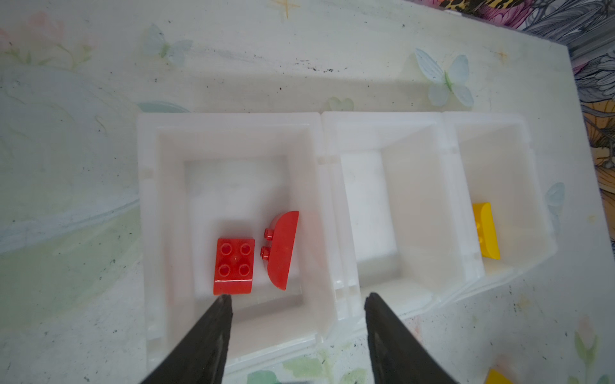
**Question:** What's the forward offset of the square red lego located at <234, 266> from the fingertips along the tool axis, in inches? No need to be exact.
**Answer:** 3 inches.

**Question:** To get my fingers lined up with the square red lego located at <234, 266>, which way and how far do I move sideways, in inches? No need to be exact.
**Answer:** Left: 2 inches.

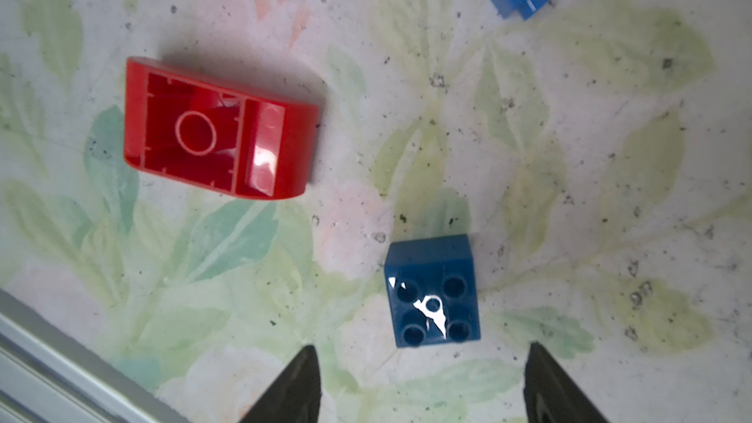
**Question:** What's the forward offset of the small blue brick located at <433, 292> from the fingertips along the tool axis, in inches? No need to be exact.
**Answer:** 1 inch.

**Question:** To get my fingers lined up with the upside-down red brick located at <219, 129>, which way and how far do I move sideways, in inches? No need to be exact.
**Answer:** Left: 3 inches.

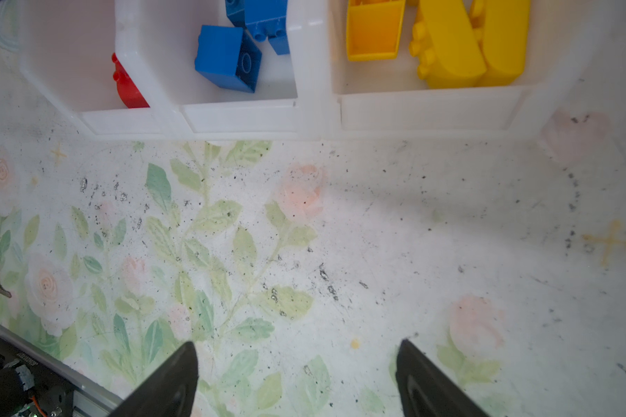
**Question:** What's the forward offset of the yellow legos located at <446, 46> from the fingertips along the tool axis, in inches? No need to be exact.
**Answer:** 4 inches.

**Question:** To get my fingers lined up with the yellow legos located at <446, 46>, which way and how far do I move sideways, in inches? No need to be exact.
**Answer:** Right: 3 inches.

